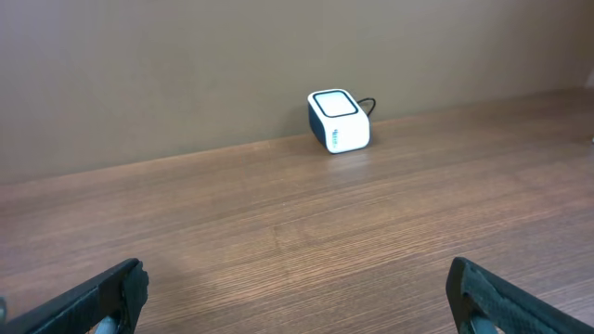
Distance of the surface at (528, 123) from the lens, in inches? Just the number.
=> 24.7
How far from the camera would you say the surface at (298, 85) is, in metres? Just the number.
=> 0.625
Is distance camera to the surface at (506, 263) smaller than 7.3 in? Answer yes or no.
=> no
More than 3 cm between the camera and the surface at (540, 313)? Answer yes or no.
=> yes
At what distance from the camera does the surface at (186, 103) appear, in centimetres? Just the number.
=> 57.8
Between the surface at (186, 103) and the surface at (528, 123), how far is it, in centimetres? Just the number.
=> 70.5
